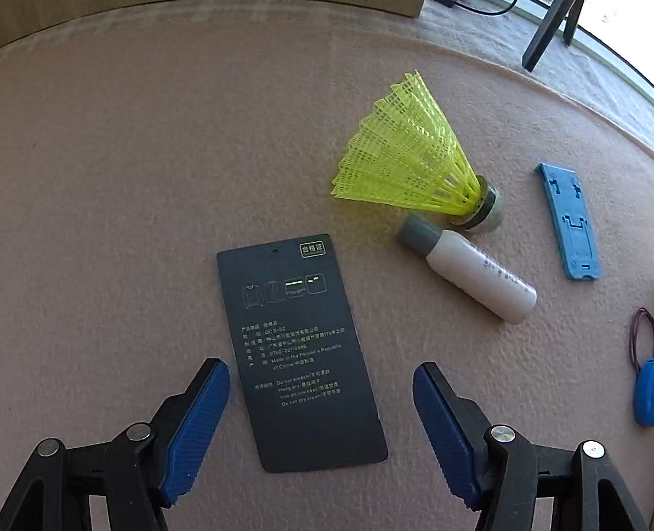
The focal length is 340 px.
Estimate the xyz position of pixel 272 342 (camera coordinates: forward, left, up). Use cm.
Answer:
(12.9, 2.1, -3.0)

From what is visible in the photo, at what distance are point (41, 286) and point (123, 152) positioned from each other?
3.22 inches

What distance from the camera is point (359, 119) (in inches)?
6.88

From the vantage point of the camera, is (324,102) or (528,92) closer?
(324,102)

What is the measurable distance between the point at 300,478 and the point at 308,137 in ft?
0.520

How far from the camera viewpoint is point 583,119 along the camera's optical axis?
0.739 feet

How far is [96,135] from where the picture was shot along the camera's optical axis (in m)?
0.152

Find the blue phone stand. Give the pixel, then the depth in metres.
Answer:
(569, 222), 0.169 metres

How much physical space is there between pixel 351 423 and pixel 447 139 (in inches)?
4.65

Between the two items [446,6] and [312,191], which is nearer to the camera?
[312,191]

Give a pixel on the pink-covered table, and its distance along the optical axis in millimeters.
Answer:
(73,208), 136 millimeters

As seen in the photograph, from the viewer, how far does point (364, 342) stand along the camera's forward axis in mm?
135

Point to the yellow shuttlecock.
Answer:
(410,161)

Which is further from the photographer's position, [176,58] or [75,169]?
[176,58]

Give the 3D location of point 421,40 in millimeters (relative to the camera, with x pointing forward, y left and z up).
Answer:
(215, -74, 176)

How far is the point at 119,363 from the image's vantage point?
0.117m

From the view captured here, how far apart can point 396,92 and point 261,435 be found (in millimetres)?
142

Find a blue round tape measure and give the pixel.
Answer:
(652, 392)

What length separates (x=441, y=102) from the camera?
0.627 ft

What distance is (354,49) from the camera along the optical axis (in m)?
0.198

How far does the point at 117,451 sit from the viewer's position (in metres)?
0.060

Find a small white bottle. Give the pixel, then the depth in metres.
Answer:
[468, 269], 0.134 metres

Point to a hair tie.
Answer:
(644,337)
